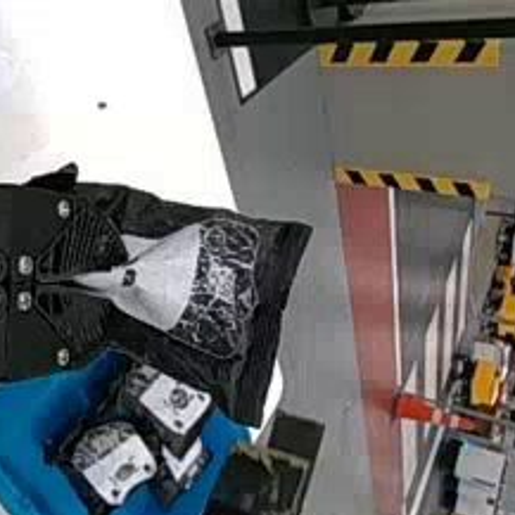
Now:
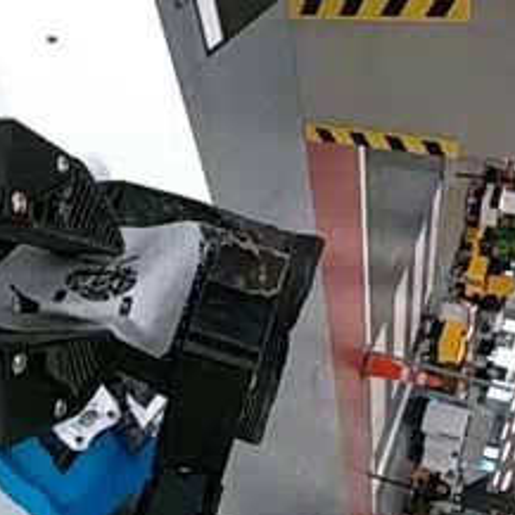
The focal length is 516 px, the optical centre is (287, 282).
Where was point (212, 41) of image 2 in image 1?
[246, 89]
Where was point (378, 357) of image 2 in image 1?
[409, 398]
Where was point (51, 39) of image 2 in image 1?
[101, 105]
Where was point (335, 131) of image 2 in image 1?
[365, 173]
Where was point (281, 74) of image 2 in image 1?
[312, 119]
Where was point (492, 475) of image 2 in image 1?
out of view
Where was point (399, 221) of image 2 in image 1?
[429, 259]
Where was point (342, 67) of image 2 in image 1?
[372, 111]
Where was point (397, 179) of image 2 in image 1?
[426, 217]
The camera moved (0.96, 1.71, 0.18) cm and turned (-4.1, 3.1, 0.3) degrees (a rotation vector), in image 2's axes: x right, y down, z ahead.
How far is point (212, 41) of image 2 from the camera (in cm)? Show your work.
In image 1: (246, 89)
Lens distortion: small
With the camera's turn undone = (246, 89) rotated by (4.1, -3.1, -0.3) degrees = (215, 45)
Shift in y = 45 - 41 = 4 px, too small to triangulate
Depth by eye ≈ 186.5 cm
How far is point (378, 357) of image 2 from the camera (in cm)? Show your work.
In image 1: (409, 398)
Lens distortion: small
With the camera's turn undone = (409, 398) rotated by (4.1, -3.1, -0.3) degrees = (379, 358)
Shift in x = 379 - 378 = 1 px, too small to triangulate
Depth by eye ≈ 534.0 cm
